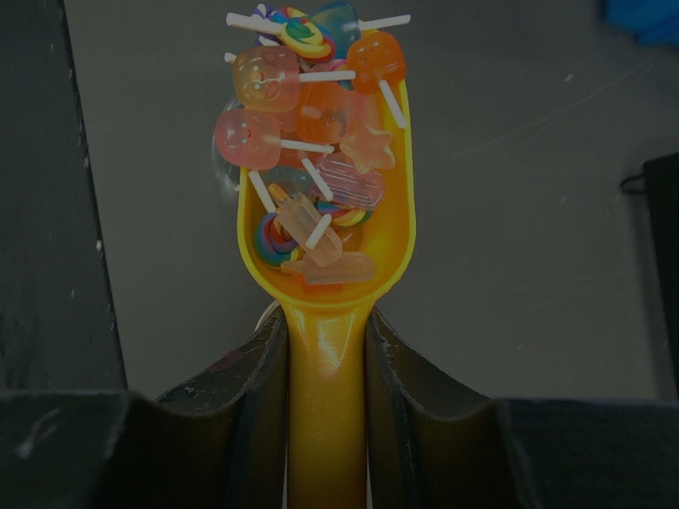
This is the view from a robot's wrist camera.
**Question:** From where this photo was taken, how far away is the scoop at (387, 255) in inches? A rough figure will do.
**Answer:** 6 inches.

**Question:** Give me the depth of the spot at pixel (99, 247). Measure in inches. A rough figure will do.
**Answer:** 10 inches.

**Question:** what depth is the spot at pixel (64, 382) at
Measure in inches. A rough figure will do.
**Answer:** 10 inches.

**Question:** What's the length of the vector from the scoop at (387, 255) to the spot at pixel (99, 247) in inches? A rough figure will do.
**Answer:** 8 inches.

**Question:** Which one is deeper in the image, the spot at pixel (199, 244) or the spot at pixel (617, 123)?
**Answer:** The spot at pixel (617, 123).

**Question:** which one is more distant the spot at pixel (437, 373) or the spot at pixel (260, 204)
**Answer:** The spot at pixel (260, 204).

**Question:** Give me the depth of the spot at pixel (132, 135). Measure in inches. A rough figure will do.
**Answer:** 11 inches.

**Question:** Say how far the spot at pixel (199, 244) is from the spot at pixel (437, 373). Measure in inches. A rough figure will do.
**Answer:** 9 inches.

